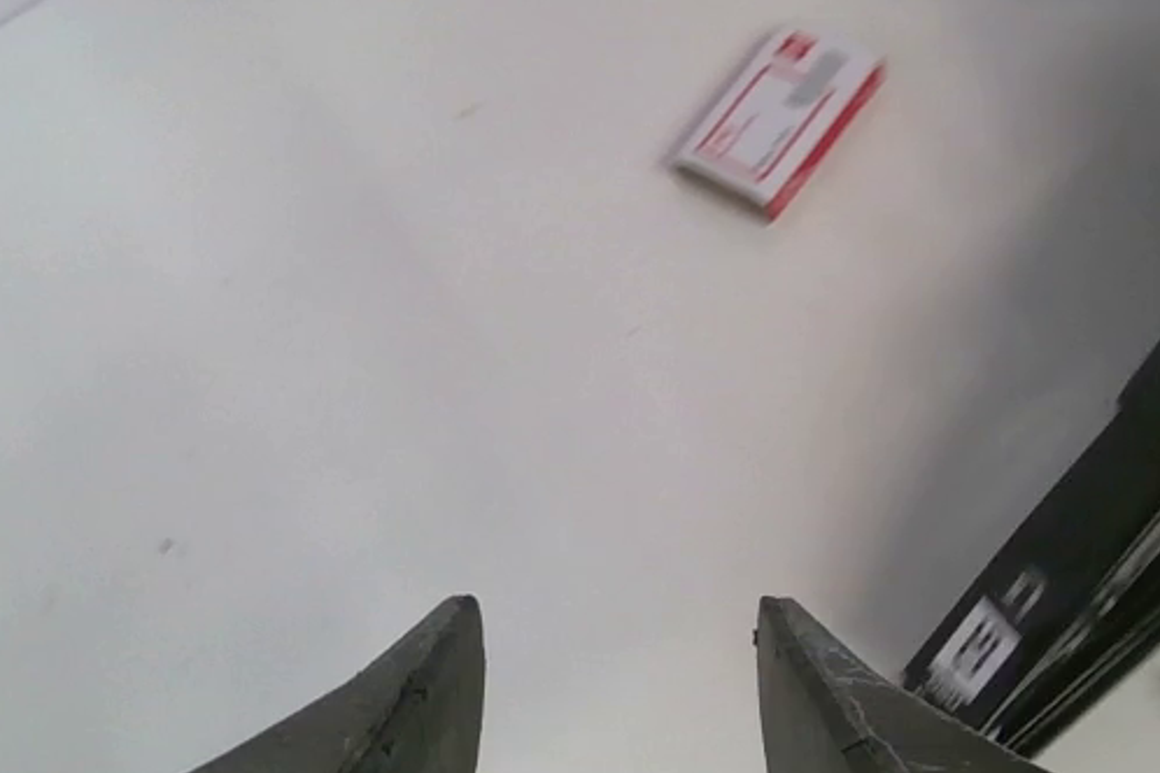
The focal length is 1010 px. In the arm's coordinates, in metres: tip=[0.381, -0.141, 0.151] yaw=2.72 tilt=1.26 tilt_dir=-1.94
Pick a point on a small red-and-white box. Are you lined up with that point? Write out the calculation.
Small red-and-white box: pixel (807, 82)
Where the gripper would land if lowered straight down: (705, 755)
Offset right in the picture ≈ 0.041 m
Offset up in the picture ≈ 0.218 m
Picture right, in the arm's axes = (cos(yaw), sin(yaw)) = (cos(2.72), sin(2.72)) = (-0.912, 0.409)
Picture up, in the arm's axes = (-sin(yaw), cos(yaw)) = (-0.409, -0.912)
Move = offset right × picture right + offset up × picture up = 0.041 × (-0.912, 0.409) + 0.218 × (-0.409, -0.912) = (-0.127, -0.182) m
Target = tip + move = (0.381, -0.141) + (-0.127, -0.182) = (0.254, -0.323) m
Distance to move = √((-0.127)² + (-0.182)²) = 0.222 m
Lined up (within 0.02 m)? 0.222 ≥ 0.02, so no
